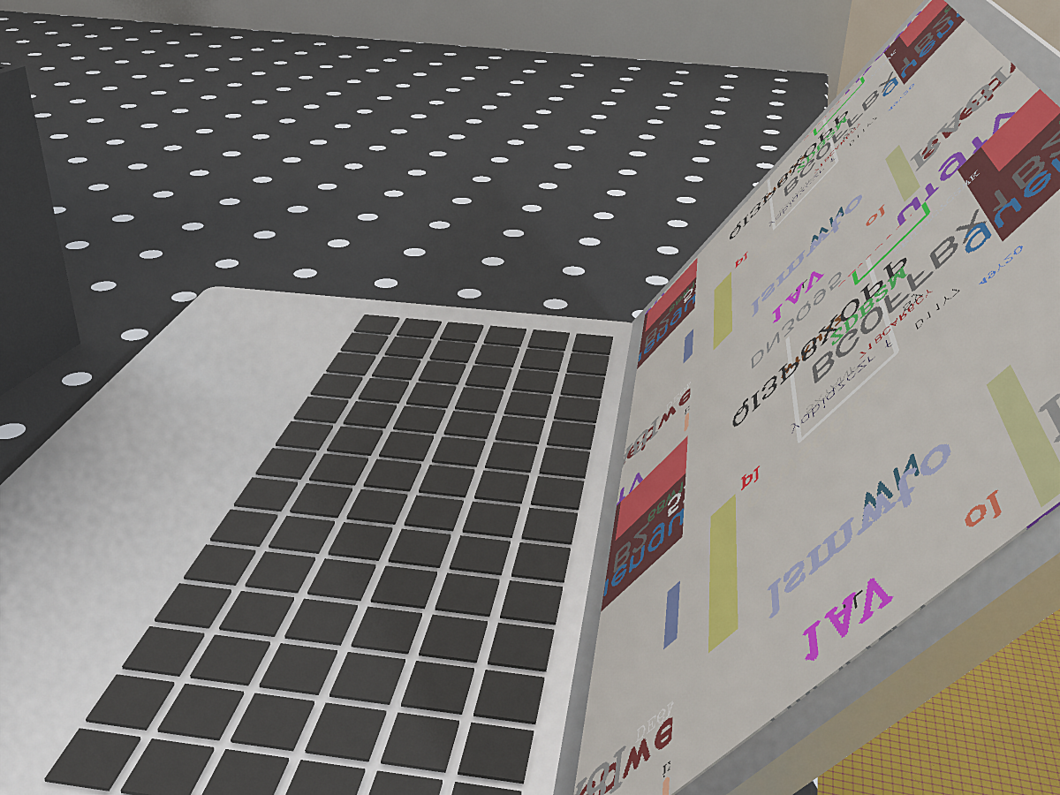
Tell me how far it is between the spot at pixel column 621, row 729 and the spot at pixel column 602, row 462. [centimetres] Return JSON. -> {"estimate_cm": 14.7}
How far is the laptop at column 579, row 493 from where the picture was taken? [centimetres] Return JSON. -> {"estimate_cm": 36.2}
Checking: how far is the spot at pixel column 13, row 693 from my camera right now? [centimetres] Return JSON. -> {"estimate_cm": 27.8}
